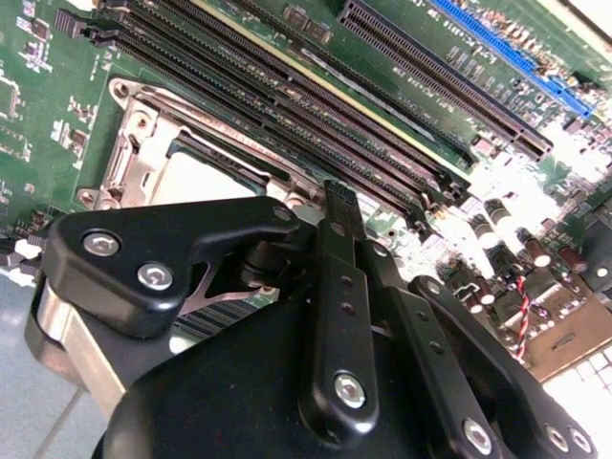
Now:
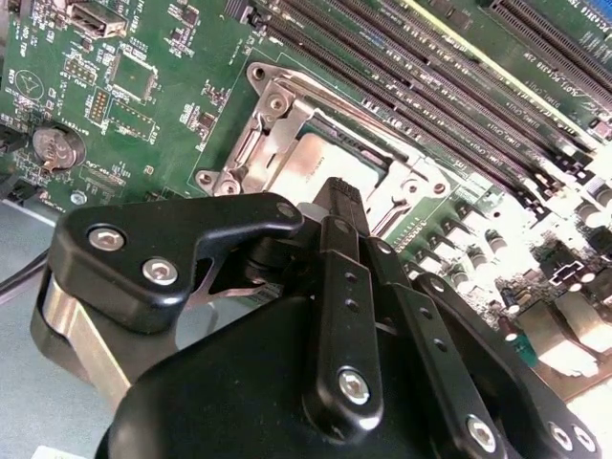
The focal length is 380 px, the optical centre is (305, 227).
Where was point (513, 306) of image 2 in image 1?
hidden
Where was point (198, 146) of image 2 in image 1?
[75, 164]
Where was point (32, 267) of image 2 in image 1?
out of view
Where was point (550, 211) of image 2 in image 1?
[431, 234]
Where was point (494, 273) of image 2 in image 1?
hidden
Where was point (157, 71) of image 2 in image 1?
[18, 86]
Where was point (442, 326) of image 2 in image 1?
on the gripper
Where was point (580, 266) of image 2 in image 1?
[476, 288]
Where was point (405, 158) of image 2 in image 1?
[286, 176]
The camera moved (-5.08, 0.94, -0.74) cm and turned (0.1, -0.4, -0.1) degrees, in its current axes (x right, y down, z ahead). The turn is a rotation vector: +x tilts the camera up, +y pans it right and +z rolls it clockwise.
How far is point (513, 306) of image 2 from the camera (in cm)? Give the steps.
In image 1: hidden, so can't triangulate
Estimated depth ≈ 19.2 cm
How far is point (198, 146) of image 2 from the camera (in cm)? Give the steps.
In image 1: (75, 164)
Lens distortion: small
Corrected for the turn = (75, 164) rotated by (-0.1, 0.4, 0.1) degrees = (79, 165)
Parallax in x = 79 - 198 = -119 px
Pixels from centre = 79 - 305 = -226 px
Depth = (focal length × move right - pixels from centre × move ahead) / parallax = (380 × (-5.08) - (-226) × (-0.74)) / (-119) = (-1930.4 - 167.24) / (-119) = -2097.64 / (-119) = 17.6 cm
